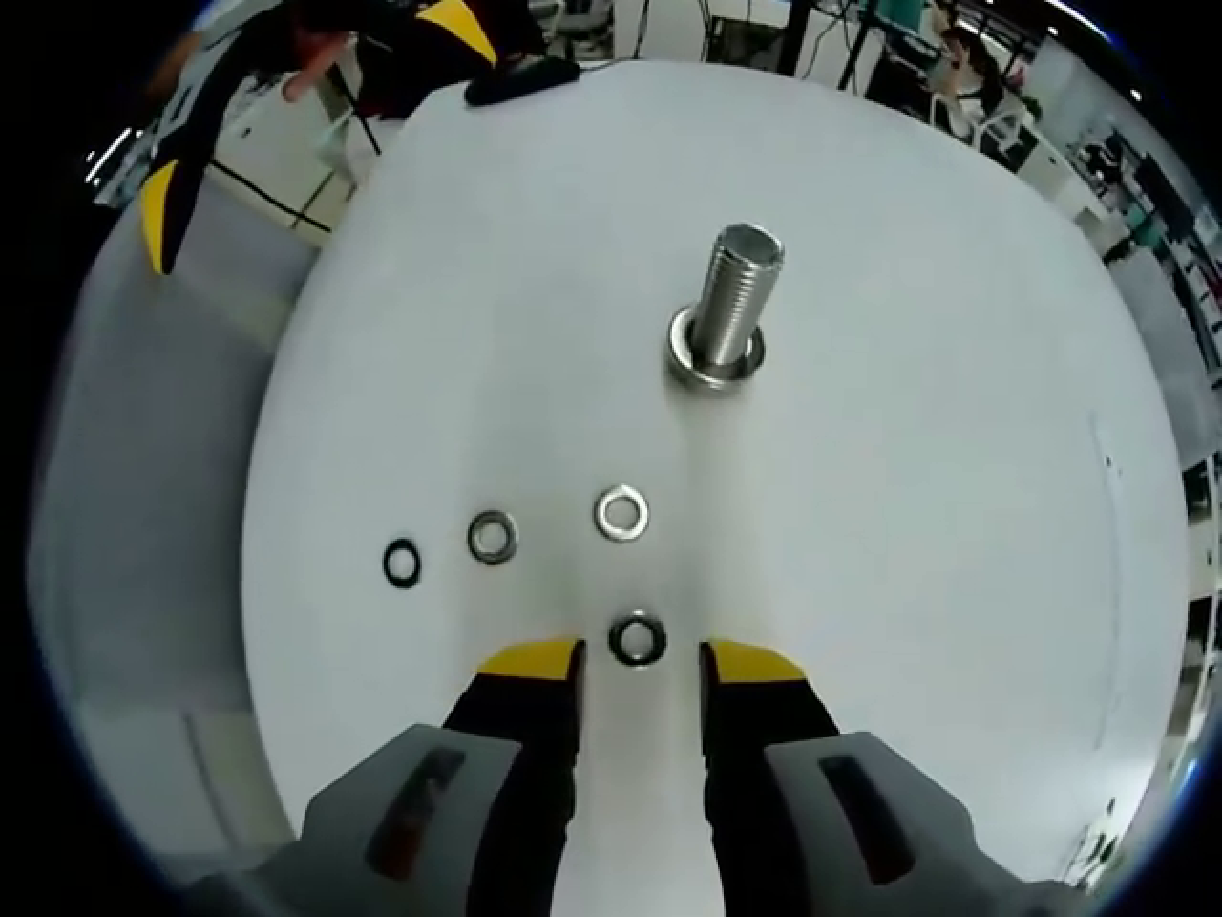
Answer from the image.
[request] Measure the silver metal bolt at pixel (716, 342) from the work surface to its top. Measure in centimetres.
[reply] 6.6cm
